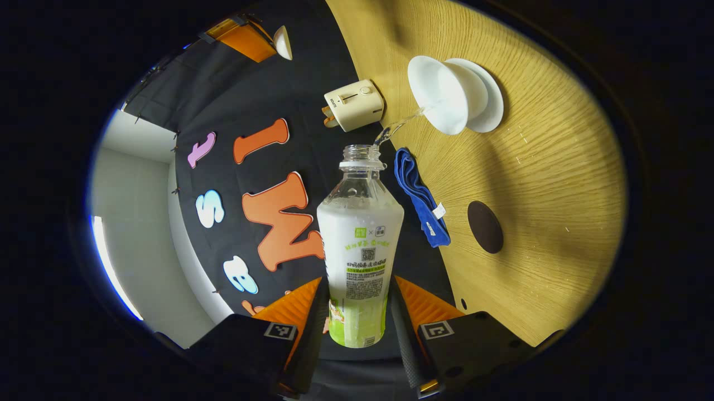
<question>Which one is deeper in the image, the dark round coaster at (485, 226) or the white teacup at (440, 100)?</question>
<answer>the dark round coaster</answer>
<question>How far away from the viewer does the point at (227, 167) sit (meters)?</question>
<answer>0.710 meters</answer>
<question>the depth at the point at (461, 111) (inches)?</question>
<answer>3.7 inches</answer>
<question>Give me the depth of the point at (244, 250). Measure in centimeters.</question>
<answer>69.2 centimeters</answer>
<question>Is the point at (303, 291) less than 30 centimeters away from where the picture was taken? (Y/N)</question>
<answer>Y</answer>
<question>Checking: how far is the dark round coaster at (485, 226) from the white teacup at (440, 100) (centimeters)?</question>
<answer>20.8 centimeters</answer>
